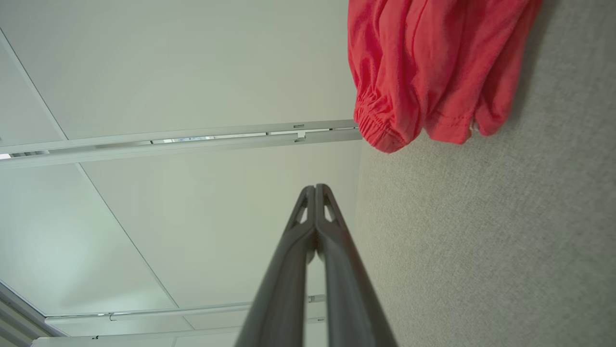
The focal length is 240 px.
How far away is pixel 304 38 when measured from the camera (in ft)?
2.111

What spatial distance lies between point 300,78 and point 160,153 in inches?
20.95

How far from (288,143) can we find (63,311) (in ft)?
5.282

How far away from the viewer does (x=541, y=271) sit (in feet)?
0.414

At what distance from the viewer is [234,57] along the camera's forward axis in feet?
2.168

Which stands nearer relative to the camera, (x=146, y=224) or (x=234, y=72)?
(x=234, y=72)

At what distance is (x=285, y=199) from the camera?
3.075 feet

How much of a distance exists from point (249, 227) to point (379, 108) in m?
0.936

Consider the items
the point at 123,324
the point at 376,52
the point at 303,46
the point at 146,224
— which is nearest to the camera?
the point at 376,52

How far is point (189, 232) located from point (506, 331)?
1078 mm

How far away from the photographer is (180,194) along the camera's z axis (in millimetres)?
897

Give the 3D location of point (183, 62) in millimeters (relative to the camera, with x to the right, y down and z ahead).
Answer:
(-352, -308, 662)

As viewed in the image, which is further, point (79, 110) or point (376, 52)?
point (79, 110)

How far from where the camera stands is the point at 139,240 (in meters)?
1.027

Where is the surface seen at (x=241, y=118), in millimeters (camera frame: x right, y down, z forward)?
(-214, -173, 761)

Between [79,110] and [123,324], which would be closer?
[79,110]

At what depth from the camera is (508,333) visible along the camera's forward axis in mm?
149

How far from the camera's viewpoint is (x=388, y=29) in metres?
0.145

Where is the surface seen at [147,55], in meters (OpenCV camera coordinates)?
(-0.448, -0.324, 0.646)

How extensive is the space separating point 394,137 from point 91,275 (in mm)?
1510

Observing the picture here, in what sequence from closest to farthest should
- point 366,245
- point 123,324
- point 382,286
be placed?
point 382,286
point 366,245
point 123,324

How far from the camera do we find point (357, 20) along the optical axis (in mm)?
182

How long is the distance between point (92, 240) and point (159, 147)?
0.575 meters
